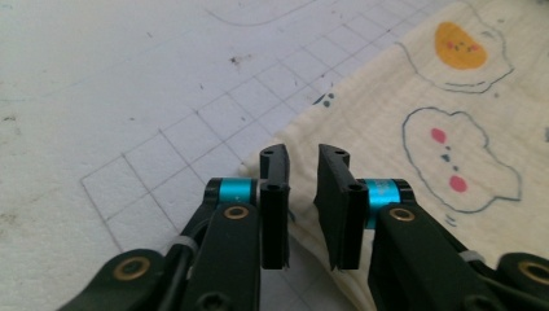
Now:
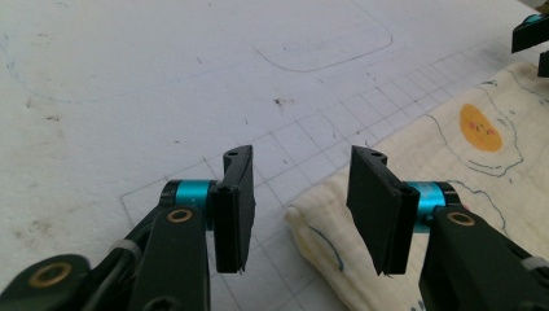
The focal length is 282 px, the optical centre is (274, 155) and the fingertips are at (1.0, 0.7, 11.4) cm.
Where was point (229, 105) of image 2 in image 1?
[183, 74]
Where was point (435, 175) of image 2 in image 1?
[404, 106]
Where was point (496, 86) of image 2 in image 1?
out of view
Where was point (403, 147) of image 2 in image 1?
[364, 82]
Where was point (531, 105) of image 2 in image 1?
[526, 8]
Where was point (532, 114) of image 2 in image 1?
[527, 18]
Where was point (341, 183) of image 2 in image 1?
[294, 133]
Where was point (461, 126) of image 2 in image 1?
[436, 48]
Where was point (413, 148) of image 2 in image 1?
[377, 82]
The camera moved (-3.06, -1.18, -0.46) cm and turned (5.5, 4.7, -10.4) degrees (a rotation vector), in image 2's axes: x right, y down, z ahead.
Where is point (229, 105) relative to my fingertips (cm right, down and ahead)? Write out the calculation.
Same point in image 1: (183, 74)
Lens distortion: small
Corrected for the turn = (183, 74) rotated by (-5.5, -4.7, 10.4) degrees = (173, 84)
Disparity in x = 173 − 229 = -56 px
Pixels from centre = 173 − 274 = -101 px
Depth = (focal length × move right − pixels from centre × move ahead) / disparity = (282 × (-3.06) − (-101) × (-0.46)) / (-56) = (-862.92 − 46.46) / (-56) = -909.38 / (-56) = 16.2 cm
Right of the camera = (x − centre x) × depth / focal length = (229 − 274) × 16.2 / 282 = -2.6 cm
Down from the camera = (y − centre y) × depth / focal length = (105 − 155) × 16.2 / 282 = -2.9 cm
Offset = (right, down, depth) − fingertips = (-2.6, -2.9, 16.2) − (1.0, 0.7, 11.4) = (-3.6, -3.6, 4.8) cm
Is that point where the fingertips would close? no
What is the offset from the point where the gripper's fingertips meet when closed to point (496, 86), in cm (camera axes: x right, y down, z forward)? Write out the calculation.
Same point in image 1: out of view, so can't triangulate
Estimated depth ≈ 22.3 cm
Right of the camera ≈ 17.8 cm
Down from the camera ≈ -5.6 cm
Offset = (right, down, depth) − fingertips = (17.8, -5.6, 22.3) − (1.0, 0.7, 11.4) = (16.8, -6.3, 10.9) cm
Is that point where the fingertips would close? no
